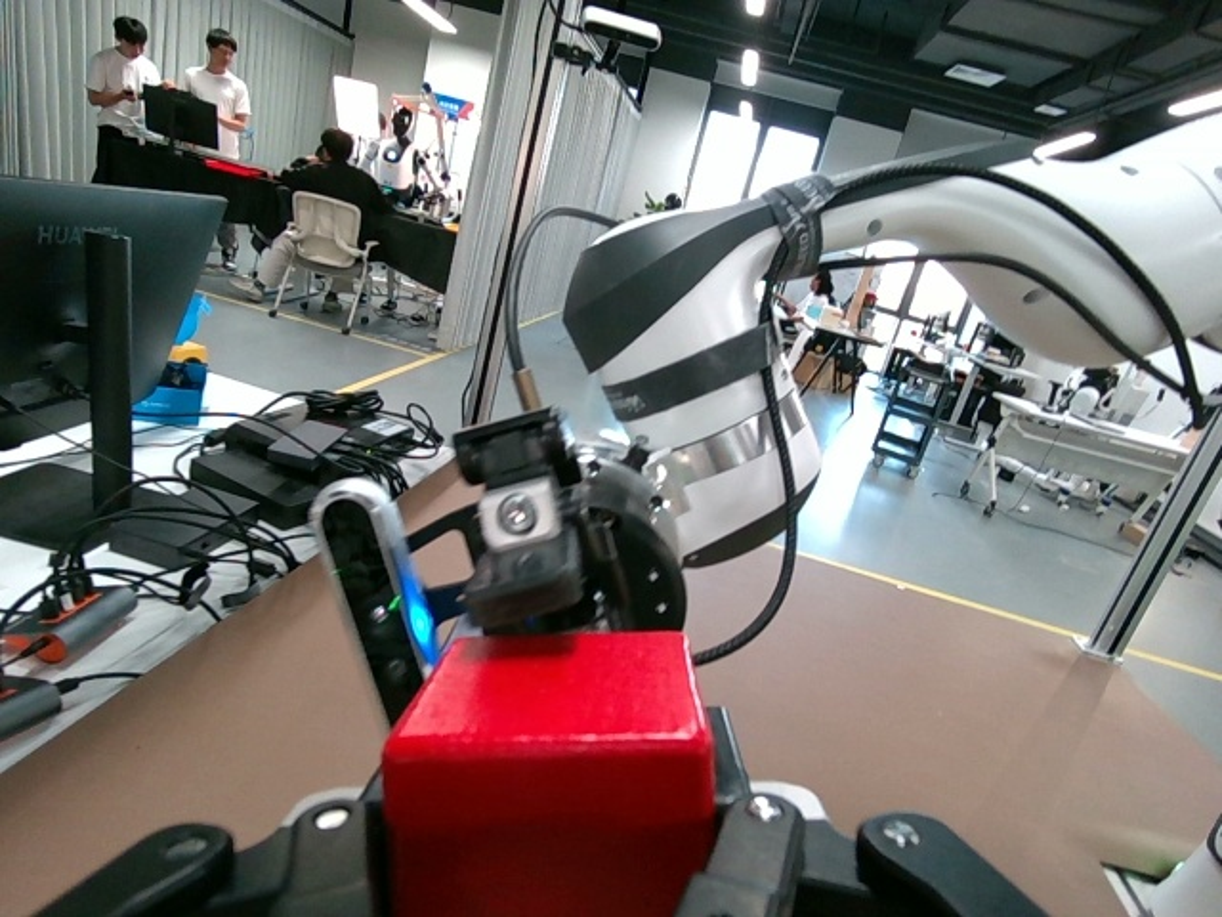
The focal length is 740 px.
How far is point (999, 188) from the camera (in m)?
0.416
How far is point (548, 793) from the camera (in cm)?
11.3
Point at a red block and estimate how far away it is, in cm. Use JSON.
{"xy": [548, 759], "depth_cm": 11.3}
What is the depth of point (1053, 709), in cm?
107.0
